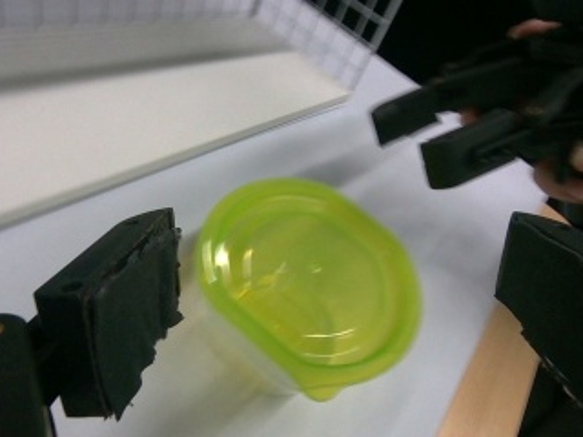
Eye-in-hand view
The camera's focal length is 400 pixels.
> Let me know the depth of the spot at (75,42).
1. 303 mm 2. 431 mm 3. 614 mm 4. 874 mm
1.
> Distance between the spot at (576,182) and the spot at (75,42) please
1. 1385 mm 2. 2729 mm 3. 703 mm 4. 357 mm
4.
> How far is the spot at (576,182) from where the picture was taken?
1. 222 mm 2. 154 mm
1.
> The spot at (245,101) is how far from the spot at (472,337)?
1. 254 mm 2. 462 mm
1.
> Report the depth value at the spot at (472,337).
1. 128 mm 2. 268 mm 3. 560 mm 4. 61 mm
2.
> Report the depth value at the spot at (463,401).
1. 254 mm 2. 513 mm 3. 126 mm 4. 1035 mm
1.
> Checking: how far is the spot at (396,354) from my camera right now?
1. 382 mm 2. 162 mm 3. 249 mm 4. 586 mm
2.
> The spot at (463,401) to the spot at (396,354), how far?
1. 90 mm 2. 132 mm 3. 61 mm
2.
